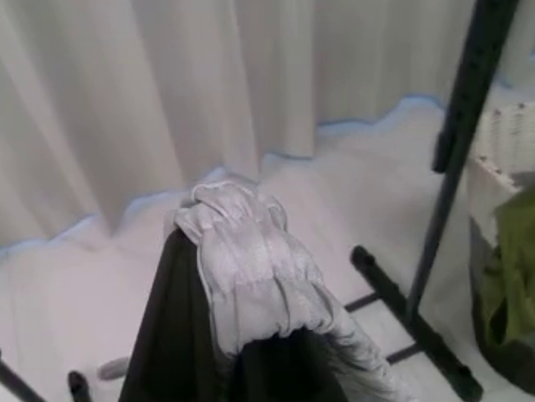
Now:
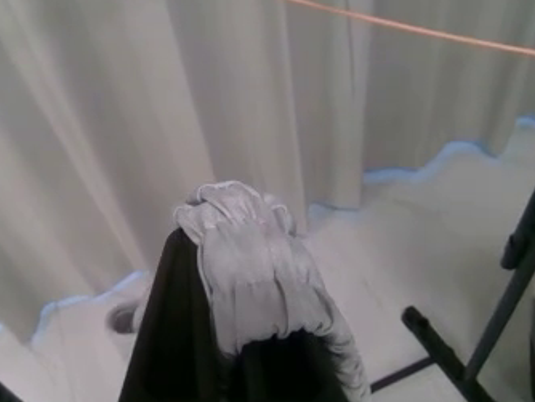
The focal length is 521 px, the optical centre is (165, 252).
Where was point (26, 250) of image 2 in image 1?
out of view
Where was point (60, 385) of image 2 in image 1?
[4, 327]
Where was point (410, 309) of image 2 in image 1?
[358, 249]
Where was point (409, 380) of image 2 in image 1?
[354, 316]
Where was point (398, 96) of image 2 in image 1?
[349, 39]
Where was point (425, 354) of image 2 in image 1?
[370, 291]
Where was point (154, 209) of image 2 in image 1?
[104, 147]
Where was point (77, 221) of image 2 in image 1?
[24, 157]
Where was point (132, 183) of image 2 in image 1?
[79, 115]
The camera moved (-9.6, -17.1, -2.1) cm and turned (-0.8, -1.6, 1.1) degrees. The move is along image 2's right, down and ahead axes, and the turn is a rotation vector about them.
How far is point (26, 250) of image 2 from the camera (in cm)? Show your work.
Match in image 1: out of view, so can't triangulate
Depth by eye ≈ 137.1 cm
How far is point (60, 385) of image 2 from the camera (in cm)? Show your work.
Match in image 1: (4, 327)
Lens distortion: small
Corrected for the turn = (4, 327) rotated by (0.8, 1.6, -1.1) degrees = (21, 322)
Shift in y = 322 − 385 = -63 px
Pixels from centre = 322 − 252 = 70 px
Depth = (focal length × move down − pixels from centre × move ahead) ÷ shift = (521 × (-17.1) − 70 × (-2.1)) ÷ (-63) = (-8909.1 − (-147)) ÷ (-63) = -8762.1 ÷ (-63) = 139.1 cm
